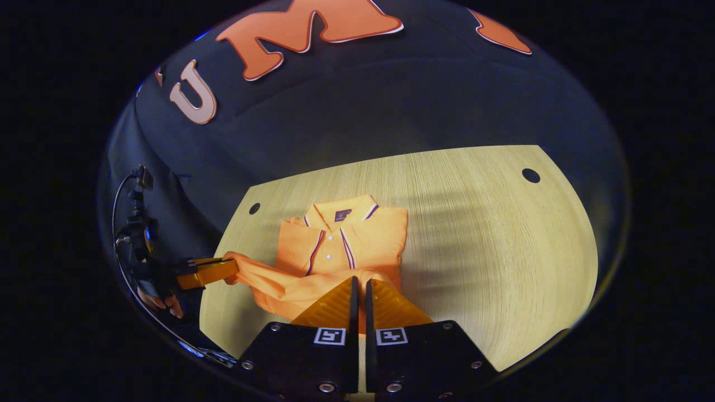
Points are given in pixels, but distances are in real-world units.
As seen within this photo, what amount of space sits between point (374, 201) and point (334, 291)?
28.4 cm

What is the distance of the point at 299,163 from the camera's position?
545mm

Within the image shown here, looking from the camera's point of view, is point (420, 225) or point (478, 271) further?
point (420, 225)

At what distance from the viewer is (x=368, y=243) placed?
1.012 ft

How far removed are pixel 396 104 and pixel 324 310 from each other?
16.10 inches

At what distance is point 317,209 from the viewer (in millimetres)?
425

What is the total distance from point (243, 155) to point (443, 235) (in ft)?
2.11

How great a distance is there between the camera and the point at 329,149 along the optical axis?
0.48 meters

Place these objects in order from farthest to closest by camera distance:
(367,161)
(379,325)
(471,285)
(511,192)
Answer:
(367,161) > (511,192) > (471,285) > (379,325)

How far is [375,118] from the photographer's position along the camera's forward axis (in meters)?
0.37

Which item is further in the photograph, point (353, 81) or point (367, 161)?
point (367, 161)

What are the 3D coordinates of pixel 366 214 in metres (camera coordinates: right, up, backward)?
(0.016, -0.020, -0.358)

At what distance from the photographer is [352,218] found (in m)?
0.36

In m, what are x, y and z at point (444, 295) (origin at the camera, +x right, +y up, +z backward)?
(0.125, -0.149, -0.212)

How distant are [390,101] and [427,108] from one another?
84 millimetres

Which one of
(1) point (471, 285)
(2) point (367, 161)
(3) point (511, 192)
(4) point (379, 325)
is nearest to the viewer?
(4) point (379, 325)

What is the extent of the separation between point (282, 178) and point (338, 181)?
0.26 m

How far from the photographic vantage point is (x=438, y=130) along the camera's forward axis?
1.223ft

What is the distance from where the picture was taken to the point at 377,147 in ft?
1.50

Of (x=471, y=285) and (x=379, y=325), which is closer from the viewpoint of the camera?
(x=379, y=325)

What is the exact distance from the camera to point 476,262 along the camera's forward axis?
22.6cm

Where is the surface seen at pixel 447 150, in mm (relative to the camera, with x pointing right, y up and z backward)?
(245, 173, -433)

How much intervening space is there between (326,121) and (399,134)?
0.18m
